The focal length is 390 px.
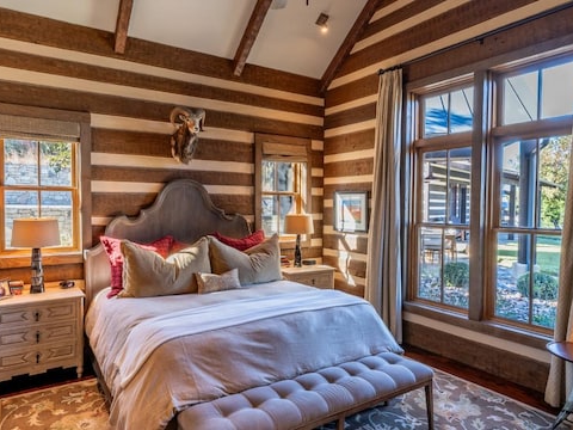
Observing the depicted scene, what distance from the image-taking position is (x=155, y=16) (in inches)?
153

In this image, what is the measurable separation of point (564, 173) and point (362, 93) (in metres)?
2.33

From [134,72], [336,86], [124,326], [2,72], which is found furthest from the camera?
[336,86]

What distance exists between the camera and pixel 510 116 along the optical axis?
365 cm

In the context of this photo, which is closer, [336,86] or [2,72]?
[2,72]

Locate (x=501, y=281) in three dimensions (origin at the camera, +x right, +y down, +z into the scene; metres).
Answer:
(1.95, 0.60, 3.74)

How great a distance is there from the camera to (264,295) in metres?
3.23

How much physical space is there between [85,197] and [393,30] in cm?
375

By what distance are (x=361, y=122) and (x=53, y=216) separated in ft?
11.8

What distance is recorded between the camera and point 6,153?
11.2 ft

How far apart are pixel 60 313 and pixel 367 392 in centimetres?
254

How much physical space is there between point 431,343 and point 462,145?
2028 mm

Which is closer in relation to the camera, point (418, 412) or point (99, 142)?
point (418, 412)

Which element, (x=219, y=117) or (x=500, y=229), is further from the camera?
(x=219, y=117)

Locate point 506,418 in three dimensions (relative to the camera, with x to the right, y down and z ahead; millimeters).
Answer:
(1540, 1430, 2888)

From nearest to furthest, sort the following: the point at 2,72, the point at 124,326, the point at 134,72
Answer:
the point at 124,326 < the point at 2,72 < the point at 134,72

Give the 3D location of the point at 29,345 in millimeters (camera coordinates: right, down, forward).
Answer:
(-2091, 1063, 3067)

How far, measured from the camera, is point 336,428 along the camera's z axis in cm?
241

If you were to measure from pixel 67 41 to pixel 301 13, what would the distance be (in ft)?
8.25

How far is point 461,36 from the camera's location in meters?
3.87

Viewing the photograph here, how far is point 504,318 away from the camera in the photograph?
3.70 metres

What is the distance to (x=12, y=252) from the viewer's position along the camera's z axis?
342 centimetres

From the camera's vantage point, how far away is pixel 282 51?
4.84m
